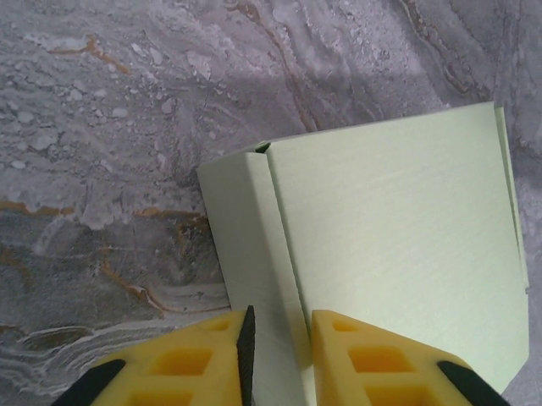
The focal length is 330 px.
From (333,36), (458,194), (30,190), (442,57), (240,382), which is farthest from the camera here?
(442,57)

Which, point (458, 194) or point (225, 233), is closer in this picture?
point (225, 233)

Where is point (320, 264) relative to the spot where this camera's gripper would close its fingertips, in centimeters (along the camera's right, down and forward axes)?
(1.2, -1.8, 0.2)

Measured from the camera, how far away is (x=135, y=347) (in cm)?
6.8

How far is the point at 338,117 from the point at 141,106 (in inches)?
3.55

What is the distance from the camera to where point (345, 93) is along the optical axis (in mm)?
163

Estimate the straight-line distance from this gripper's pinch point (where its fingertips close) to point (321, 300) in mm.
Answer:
14

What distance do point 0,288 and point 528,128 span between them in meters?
0.37

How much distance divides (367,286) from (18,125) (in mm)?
112

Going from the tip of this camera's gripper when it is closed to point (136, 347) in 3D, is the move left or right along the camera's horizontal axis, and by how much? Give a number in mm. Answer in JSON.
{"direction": "left", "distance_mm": 30}

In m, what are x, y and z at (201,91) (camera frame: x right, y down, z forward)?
(-0.027, -0.041, 0.121)

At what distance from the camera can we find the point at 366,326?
0.08 m

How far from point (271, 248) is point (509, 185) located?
0.14 metres

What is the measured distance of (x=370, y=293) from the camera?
0.349 feet

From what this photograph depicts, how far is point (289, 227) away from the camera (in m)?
0.09

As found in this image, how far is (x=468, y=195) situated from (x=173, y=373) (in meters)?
0.13

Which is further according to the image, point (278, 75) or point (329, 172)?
point (278, 75)

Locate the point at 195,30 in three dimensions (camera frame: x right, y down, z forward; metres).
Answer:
(-0.029, -0.063, 0.120)

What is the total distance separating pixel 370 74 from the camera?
0.571 ft

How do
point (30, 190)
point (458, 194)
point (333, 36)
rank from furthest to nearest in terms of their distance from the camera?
1. point (333, 36)
2. point (458, 194)
3. point (30, 190)

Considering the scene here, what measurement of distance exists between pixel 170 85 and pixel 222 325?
0.08 m

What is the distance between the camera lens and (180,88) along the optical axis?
11.6cm

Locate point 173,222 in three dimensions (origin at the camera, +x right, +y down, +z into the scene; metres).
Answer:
(-0.035, 0.006, 0.113)

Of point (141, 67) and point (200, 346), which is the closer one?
point (200, 346)

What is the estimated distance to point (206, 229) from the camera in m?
0.12

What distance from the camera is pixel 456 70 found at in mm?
225

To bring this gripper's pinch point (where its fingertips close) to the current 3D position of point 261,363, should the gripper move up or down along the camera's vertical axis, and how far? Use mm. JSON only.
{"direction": "down", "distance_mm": 19}
